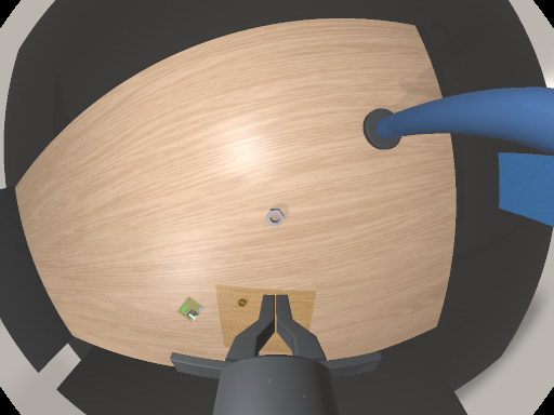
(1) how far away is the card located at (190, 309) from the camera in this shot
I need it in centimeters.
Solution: 49.7 centimeters
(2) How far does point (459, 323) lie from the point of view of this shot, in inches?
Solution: 51.7 inches
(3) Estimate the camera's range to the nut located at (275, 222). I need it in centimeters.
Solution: 42.3 centimeters
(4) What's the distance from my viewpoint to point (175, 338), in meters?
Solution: 0.533 meters
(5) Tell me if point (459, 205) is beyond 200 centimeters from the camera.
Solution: No
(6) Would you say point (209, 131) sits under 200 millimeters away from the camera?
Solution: No
